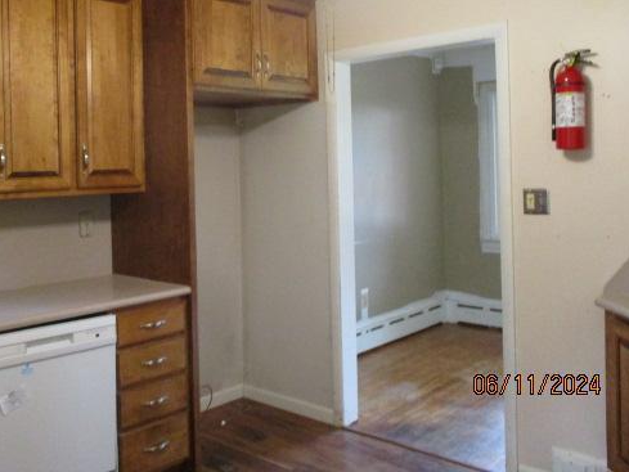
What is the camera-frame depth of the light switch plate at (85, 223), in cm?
317.0
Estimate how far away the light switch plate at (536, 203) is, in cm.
268.4
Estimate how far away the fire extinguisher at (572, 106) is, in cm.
250.6
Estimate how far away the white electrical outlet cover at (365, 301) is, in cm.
461.7
